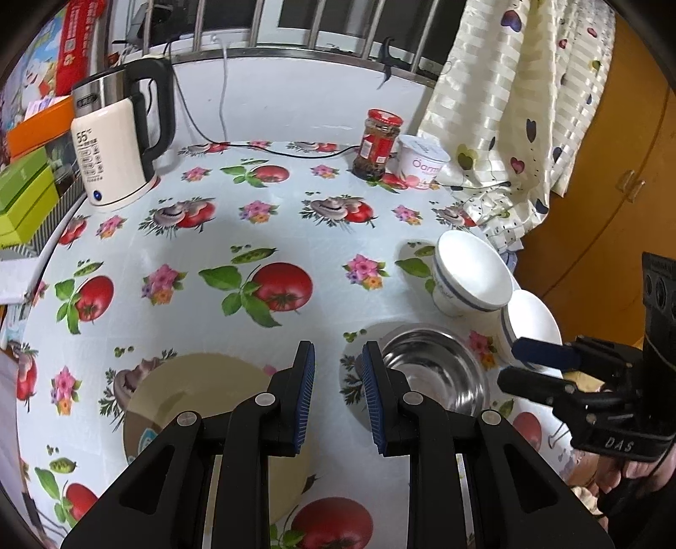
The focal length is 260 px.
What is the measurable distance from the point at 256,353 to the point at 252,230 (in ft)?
0.561

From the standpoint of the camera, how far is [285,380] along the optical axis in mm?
94

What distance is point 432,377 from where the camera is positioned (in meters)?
0.247

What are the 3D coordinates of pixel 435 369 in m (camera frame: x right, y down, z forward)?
(0.104, 0.090, 0.249)

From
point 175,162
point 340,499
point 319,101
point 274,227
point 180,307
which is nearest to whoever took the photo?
point 340,499

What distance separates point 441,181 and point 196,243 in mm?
628

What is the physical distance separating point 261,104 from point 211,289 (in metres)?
0.528

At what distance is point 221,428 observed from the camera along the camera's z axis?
70 mm

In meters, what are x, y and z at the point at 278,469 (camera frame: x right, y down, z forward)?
(-0.042, 0.135, 0.150)

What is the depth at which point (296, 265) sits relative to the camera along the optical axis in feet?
1.008

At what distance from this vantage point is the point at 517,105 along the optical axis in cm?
44.3

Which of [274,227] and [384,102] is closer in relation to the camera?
[274,227]

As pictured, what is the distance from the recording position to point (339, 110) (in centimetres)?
58.1

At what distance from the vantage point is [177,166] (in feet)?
1.330

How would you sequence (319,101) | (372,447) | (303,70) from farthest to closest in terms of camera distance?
(319,101), (303,70), (372,447)

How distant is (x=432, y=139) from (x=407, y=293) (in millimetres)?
521

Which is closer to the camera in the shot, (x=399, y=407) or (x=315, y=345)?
(x=399, y=407)

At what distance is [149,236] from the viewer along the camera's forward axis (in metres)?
0.287

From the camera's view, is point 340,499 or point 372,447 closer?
point 340,499

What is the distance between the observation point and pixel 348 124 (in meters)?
0.618

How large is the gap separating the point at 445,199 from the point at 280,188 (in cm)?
34.2

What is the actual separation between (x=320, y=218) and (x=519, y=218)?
0.548 metres

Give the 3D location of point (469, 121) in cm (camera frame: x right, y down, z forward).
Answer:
(34.0, -41.3, 50.4)
